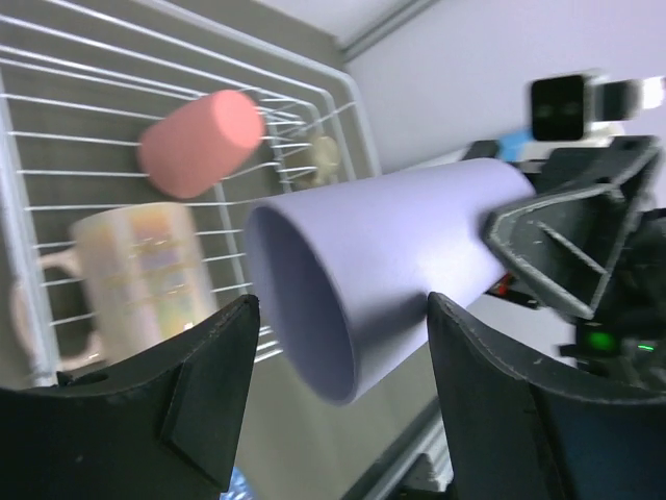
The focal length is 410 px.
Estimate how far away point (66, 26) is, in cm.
38.2
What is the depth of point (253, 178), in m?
0.518
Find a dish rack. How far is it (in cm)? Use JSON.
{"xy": [94, 70], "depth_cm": 38.9}
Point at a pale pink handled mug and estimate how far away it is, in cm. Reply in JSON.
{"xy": [193, 148], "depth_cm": 34.8}
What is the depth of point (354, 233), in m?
0.140
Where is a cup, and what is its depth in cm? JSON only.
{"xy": [348, 257], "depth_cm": 13.5}
